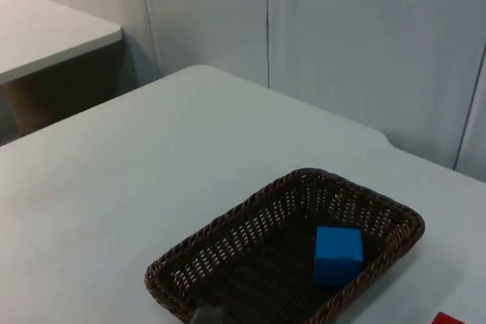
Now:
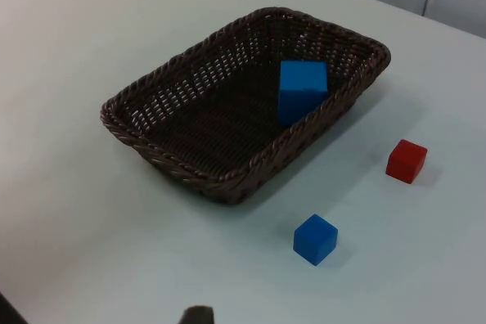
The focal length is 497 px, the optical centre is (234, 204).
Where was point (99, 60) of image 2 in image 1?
[145, 209]
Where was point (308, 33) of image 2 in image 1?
[343, 194]
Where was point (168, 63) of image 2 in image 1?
[210, 225]
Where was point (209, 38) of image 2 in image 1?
[248, 200]
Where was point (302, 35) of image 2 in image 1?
[336, 195]
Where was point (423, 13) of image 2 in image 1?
[455, 165]
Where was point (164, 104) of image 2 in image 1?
[204, 262]
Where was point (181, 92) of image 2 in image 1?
[221, 250]
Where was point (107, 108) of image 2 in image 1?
[151, 271]
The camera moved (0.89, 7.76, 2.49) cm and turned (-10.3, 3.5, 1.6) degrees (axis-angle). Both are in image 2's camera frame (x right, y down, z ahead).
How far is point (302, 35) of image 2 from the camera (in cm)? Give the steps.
In image 1: (336, 195)
Lens distortion: small
With the camera's turn undone = (336, 195) rotated by (10.3, -3.5, -1.6) degrees = (305, 102)
Parallax in y = 102 - 35 = 67 px
Pixels from centre = 102 - 204 = -102 px
Depth = (focal length · move down - pixels from centre · move ahead) / parallax = (497 · 7.76 - (-102) · 2.49) / 67 = (3856.72 - (-253.98)) / 67 = 4110.7 / 67 = 61.4 cm
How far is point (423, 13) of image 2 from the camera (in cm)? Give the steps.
In image 1: (455, 165)
Lens distortion: small
With the camera's turn undone = (455, 165) rotated by (10.3, -3.5, -1.6) degrees = (423, 69)
Parallax in y = 69 - 13 = 56 px
Pixels from centre = 69 - 204 = -135 px
Depth = (focal length · move down - pixels from centre · move ahead) / parallax = (497 · 7.76 - (-135) · 2.49) / 56 = (3856.72 - (-336.15)) / 56 = 4192.87 / 56 = 74.9 cm
